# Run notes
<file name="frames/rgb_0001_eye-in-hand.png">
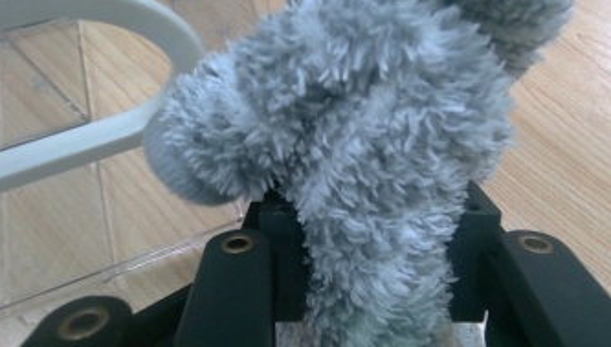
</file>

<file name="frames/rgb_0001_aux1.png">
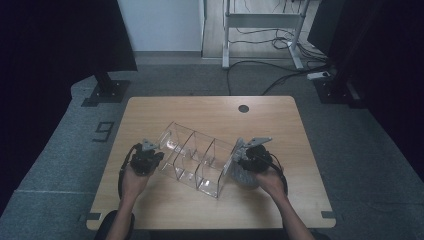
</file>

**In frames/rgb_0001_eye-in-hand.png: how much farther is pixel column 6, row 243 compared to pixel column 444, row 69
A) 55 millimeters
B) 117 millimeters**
B

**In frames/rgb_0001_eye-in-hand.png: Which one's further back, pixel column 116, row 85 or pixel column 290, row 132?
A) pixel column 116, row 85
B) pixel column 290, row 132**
A

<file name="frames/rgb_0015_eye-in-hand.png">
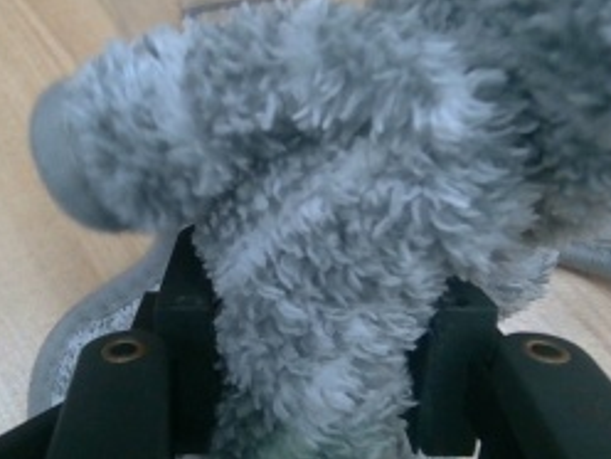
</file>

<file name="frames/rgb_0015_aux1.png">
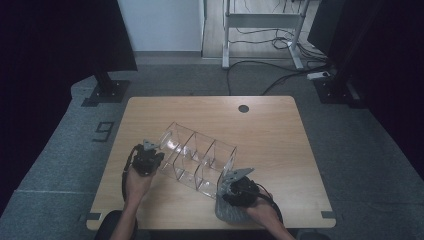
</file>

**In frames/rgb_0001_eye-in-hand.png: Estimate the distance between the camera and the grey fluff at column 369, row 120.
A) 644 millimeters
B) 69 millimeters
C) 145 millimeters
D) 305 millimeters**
B

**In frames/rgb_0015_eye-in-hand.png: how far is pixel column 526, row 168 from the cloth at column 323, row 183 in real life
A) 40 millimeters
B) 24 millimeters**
B

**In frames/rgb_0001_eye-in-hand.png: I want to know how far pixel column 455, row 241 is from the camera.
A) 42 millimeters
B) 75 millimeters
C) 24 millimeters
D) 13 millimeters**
B

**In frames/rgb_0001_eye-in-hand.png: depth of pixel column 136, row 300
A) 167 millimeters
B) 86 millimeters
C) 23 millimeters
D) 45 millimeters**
A

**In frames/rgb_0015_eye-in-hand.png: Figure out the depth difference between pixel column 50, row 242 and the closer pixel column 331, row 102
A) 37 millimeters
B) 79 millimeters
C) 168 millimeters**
B

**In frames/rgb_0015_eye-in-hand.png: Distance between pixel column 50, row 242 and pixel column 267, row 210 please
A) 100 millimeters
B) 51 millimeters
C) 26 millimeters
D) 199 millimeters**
A

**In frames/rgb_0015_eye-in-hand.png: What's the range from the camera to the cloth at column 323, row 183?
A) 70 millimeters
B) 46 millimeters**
A

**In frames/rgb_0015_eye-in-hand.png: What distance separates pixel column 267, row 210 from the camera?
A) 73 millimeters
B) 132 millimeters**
A

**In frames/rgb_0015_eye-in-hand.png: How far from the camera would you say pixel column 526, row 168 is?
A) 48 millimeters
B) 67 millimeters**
B

